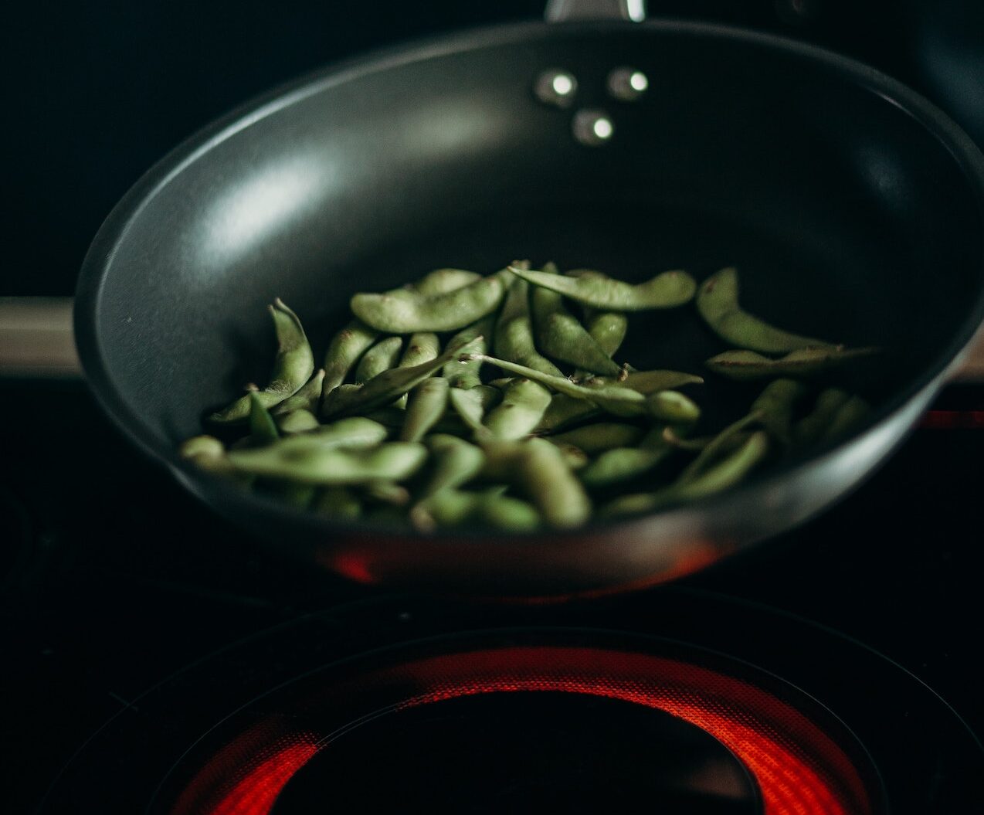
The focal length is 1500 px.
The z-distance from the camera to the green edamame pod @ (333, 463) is 41 centimeters.
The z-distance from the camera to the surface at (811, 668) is 42 centimeters.
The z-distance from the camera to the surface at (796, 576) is 45 centimeters.
